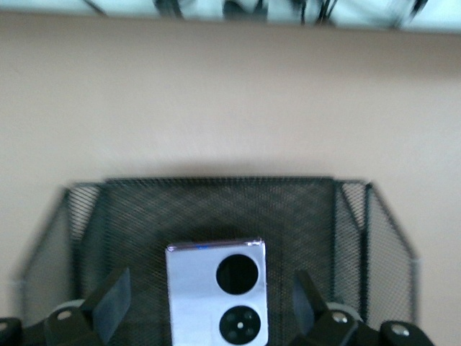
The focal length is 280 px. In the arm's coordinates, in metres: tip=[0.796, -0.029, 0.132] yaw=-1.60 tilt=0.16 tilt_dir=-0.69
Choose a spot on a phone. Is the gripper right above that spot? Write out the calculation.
Phone: pixel (217, 277)
Where the gripper would land: (211, 253)
Gap right in the image ≈ 0.005 m
Gap up in the image ≈ -0.019 m
Image right, in the arm's axes = (cos(yaw), sin(yaw)) = (cos(-1.60), sin(-1.60)) = (-0.029, -1.000)
Image up, in the arm's axes = (-sin(yaw), cos(yaw)) = (1.000, -0.029)
Move = gap right × image right + gap up × image up = 0.005 × (-0.029, -1.000) + (-0.019) × (1.000, -0.029) = (-0.019, -0.004) m
Target = tip + move = (0.796, -0.029) + (-0.019, -0.004) = (0.777, -0.033) m
Distance to move = √((-0.019)² + (-0.004)²) = 0.019 m
Lined up (within 0.02 m)? 0.019 < 0.02, so yes
